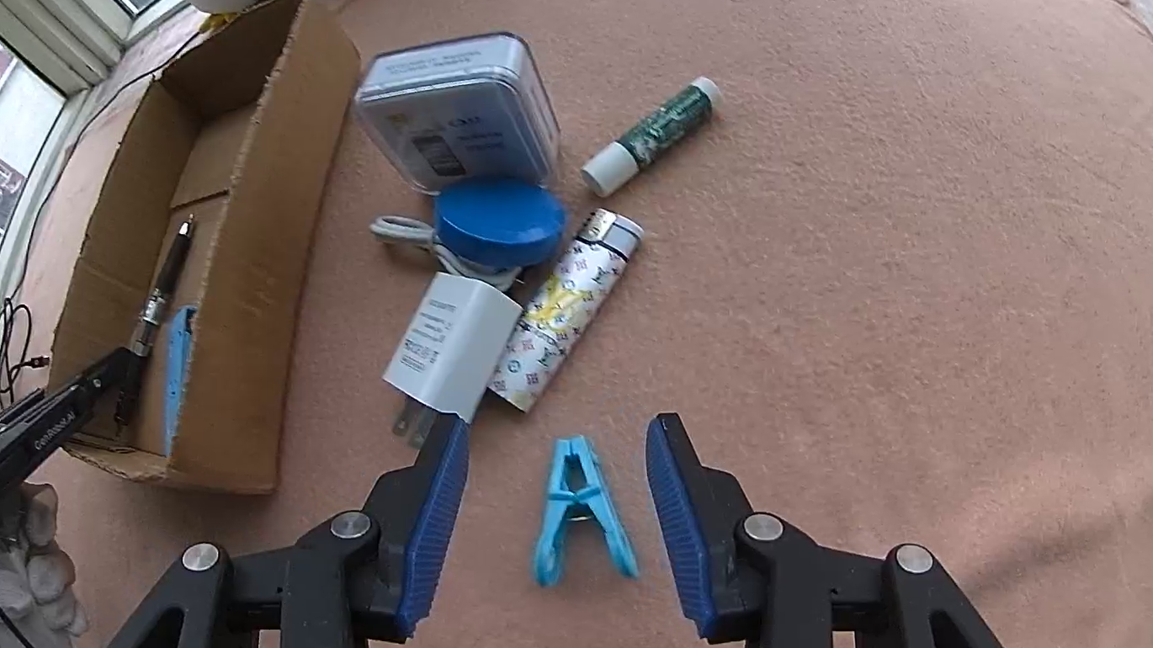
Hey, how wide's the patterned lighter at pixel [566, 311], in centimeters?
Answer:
2.3
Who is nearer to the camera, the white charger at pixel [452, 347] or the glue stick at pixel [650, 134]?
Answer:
white charger
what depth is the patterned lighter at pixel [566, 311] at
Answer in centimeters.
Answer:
18.7
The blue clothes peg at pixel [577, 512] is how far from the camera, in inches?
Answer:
6.4
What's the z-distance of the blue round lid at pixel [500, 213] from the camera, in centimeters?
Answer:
19.0
